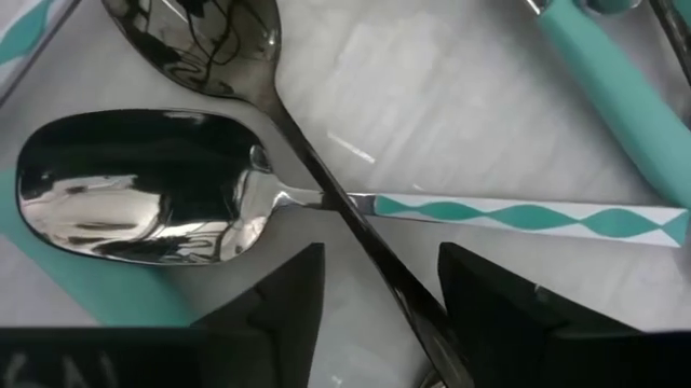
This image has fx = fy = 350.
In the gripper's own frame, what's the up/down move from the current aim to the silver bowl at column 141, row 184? 2.9 cm up
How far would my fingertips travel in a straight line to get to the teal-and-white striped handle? 4.6 cm
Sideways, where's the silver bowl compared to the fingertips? 5.9 cm left
